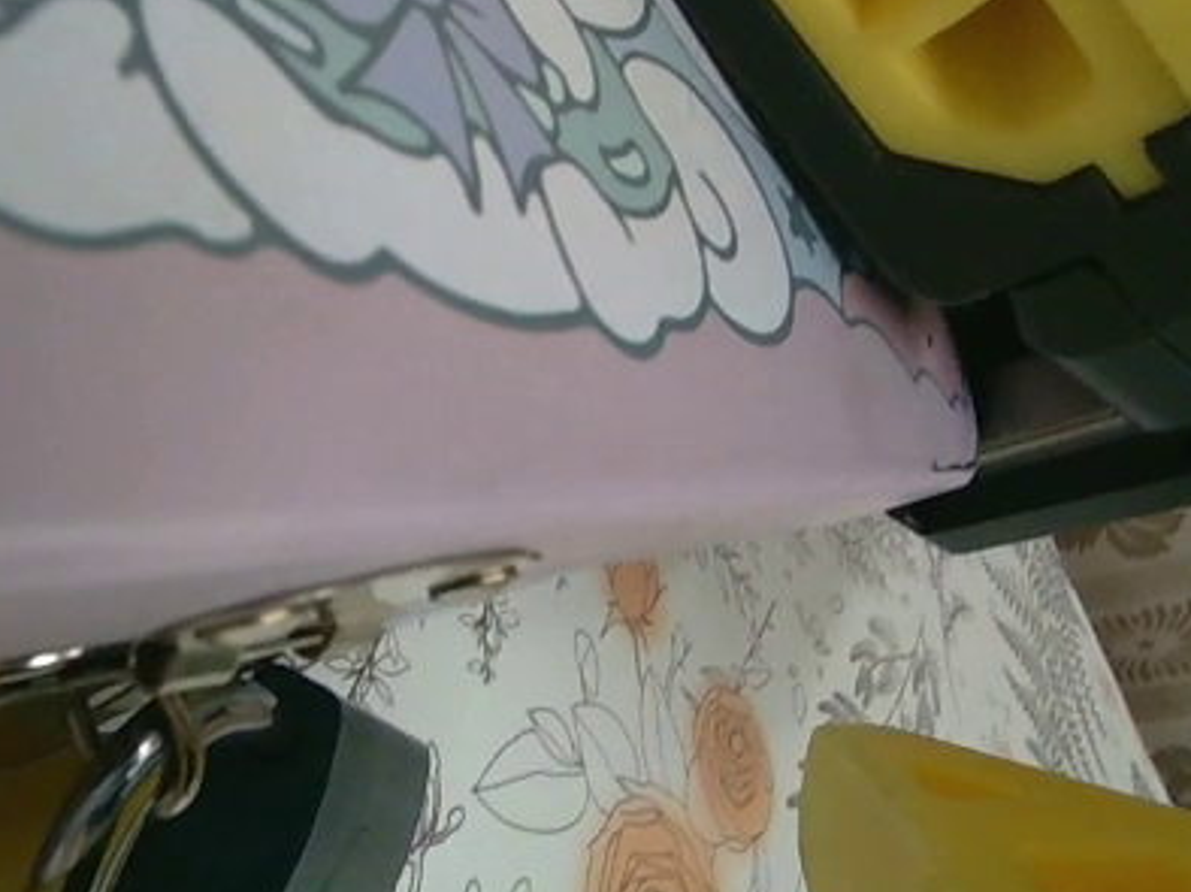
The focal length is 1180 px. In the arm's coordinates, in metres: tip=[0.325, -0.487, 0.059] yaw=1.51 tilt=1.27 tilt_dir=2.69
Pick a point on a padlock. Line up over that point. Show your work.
Padlock: pixel (228, 848)
Where the gripper would land: (450, 789)
Offset right in the picture ≈ -0.019 m
Offset up in the picture ≈ -0.007 m
Picture right, in the arm's axes = (cos(yaw), sin(yaw)) = (cos(1.51), sin(1.51)) = (0.061, 0.998)
Picture up, in the arm's axes = (-sin(yaw), cos(yaw)) = (-0.998, 0.061)
Move = offset right * picture right + offset up * picture up = -0.019 * (0.061, 0.998) + (-0.007) * (-0.998, 0.061) = (0.006, -0.019) m
Target = tip + move = (0.325, -0.487) + (0.006, -0.019) = (0.331, -0.506) m
Distance to move = sqrt(0.006^2 + (-0.019)^2) = 0.01992 m
Already lined up (within 0.02 m)? 0.01992 < 0.02, so yes
